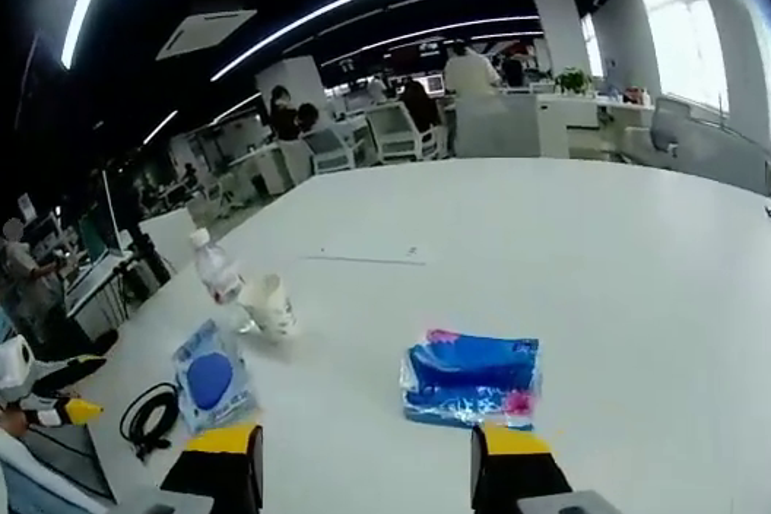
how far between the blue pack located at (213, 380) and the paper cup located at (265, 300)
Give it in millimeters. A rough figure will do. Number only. 139
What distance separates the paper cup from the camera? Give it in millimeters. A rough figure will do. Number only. 395
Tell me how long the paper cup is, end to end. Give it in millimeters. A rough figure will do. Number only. 90
